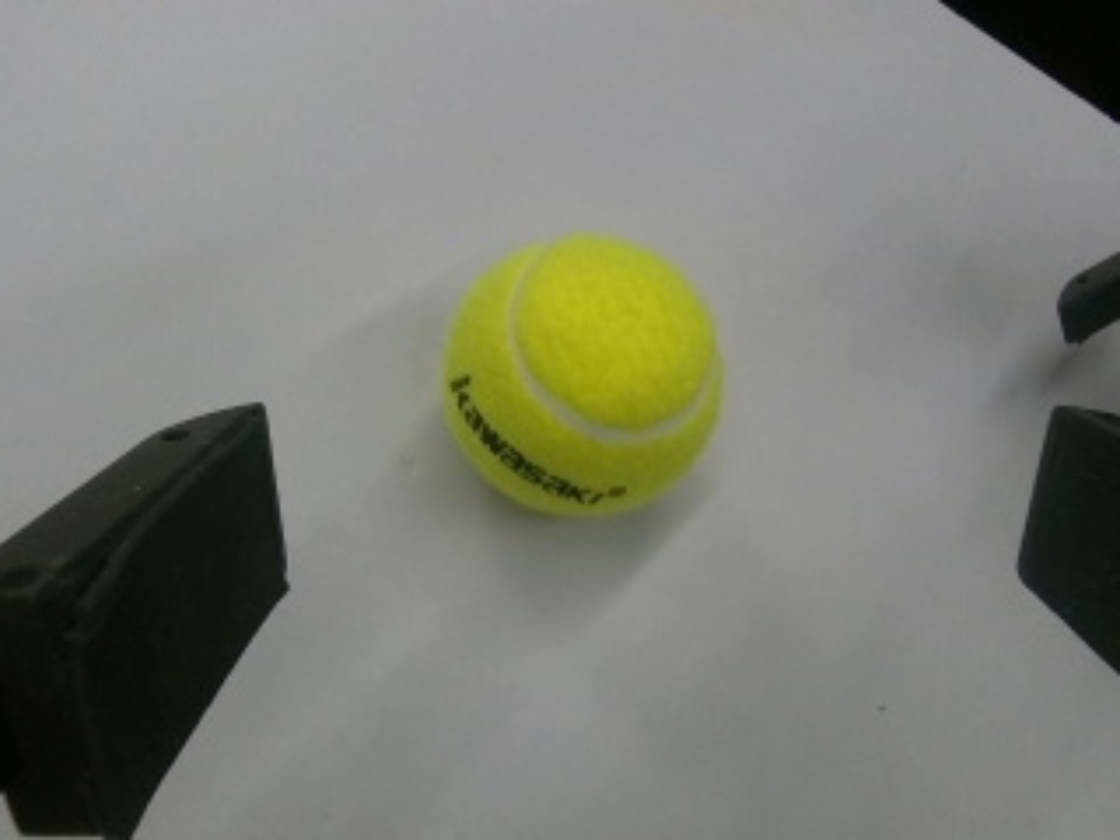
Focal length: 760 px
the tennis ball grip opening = 6.0 cm.
